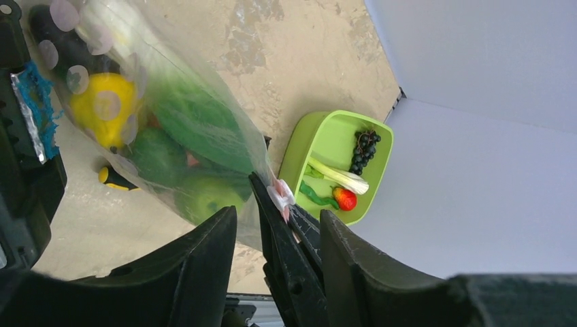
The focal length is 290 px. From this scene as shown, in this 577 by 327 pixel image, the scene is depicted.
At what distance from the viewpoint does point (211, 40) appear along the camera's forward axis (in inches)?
16.85

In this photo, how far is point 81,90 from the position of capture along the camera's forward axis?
0.26 meters

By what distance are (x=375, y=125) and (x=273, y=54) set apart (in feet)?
1.14

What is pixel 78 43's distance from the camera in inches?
10.04

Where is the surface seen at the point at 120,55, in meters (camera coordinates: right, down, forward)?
(-0.144, -0.092, 0.244)

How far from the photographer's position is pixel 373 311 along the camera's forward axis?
54 mm

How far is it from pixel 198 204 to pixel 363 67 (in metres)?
0.60

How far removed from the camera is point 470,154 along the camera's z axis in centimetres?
80.6

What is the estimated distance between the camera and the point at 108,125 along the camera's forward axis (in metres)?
0.26

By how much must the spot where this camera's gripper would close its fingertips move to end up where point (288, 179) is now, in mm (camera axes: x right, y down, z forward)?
(0, 5, 446)

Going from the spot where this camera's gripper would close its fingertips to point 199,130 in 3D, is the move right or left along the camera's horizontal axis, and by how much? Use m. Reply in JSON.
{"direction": "left", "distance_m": 0.061}

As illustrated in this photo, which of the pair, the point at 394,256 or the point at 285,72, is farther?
the point at 394,256

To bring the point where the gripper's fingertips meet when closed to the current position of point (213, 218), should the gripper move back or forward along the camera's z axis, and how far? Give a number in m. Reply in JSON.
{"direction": "back", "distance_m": 0.025}

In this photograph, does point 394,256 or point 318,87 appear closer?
point 318,87

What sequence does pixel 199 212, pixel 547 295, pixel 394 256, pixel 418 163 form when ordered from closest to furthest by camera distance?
pixel 547 295, pixel 199 212, pixel 394 256, pixel 418 163

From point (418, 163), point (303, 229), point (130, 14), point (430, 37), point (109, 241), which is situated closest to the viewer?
point (303, 229)

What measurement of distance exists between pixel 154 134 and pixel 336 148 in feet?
1.84

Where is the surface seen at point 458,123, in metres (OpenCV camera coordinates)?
(0.488, -0.120, 0.853)

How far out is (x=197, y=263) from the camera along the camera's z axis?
8.4 cm

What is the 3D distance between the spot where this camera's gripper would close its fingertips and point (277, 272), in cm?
8.5

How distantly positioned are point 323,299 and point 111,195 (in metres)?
0.36

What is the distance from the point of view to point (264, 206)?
0.20 metres

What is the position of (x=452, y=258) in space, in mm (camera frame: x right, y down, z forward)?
(406, 236, 736)

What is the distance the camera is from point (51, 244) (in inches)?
14.73

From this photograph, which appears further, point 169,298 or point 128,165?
point 128,165

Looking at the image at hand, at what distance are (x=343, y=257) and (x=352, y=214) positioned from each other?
0.76m

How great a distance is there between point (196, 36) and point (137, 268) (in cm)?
40.6
